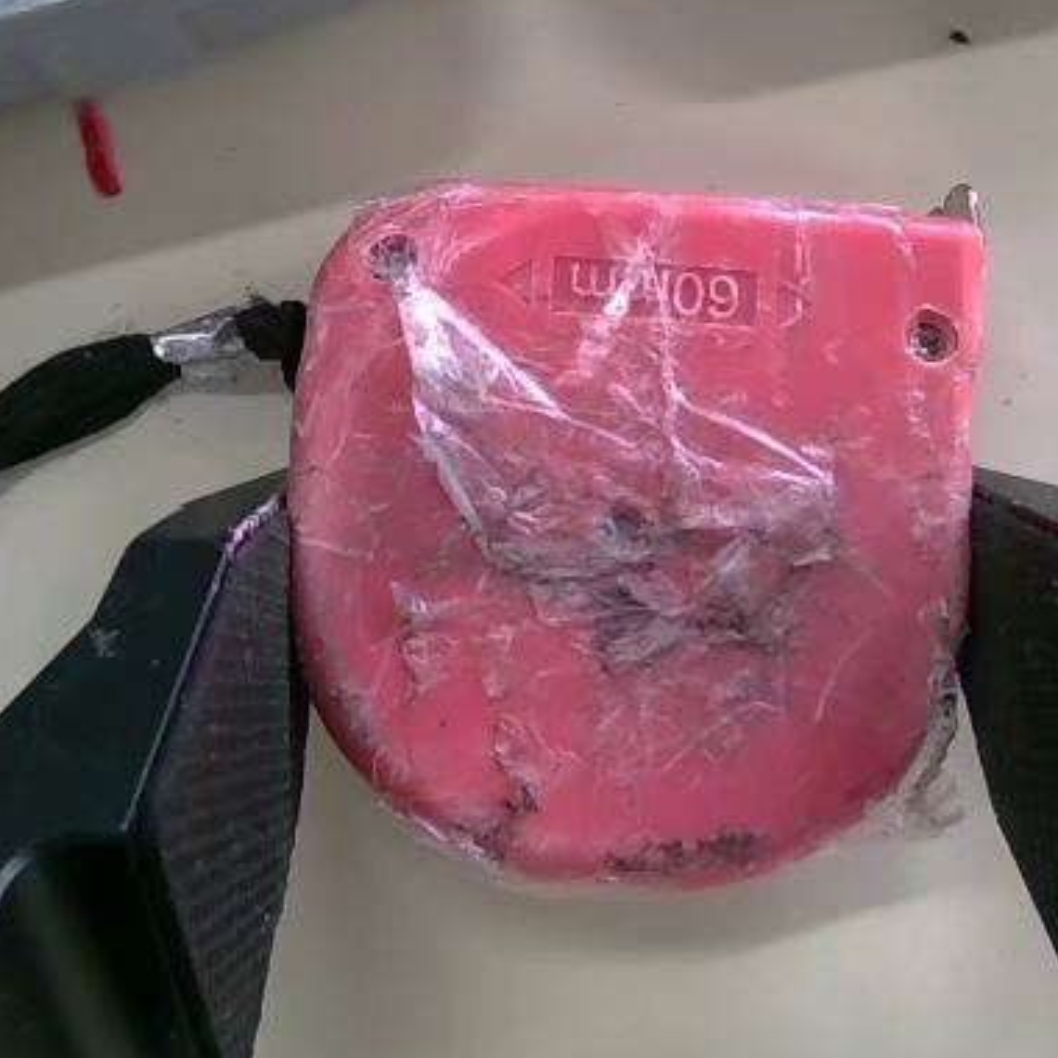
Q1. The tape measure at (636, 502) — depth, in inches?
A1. 3.5

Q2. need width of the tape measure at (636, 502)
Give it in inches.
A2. 2.2

